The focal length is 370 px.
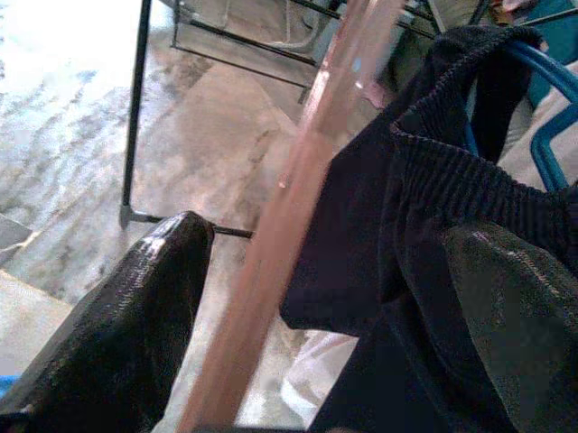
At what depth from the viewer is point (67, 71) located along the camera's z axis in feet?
3.203

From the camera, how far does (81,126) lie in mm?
910

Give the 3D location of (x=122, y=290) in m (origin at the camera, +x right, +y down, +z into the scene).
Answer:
(-0.030, 0.014, 0.065)

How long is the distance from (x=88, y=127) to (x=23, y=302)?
1.472 feet

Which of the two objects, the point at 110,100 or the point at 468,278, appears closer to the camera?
the point at 468,278

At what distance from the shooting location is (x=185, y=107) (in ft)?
3.491

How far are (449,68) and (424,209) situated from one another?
0.214 ft

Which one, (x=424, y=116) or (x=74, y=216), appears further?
(x=74, y=216)

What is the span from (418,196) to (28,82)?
43.37 inches

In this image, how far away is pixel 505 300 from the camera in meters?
0.077

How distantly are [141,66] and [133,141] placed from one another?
0.144 m

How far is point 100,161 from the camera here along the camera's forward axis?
2.895 feet

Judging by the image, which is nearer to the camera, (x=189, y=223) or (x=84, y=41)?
(x=189, y=223)

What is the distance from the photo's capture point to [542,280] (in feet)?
0.227

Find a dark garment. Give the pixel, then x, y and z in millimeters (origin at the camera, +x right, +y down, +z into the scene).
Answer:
(433, 181), at (51, -11, 129)

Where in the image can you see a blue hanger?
[544, 153]

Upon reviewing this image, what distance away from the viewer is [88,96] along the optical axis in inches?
37.79

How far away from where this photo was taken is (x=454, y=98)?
0.481 feet

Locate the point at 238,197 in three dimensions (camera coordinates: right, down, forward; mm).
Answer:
(-136, -39, 980)
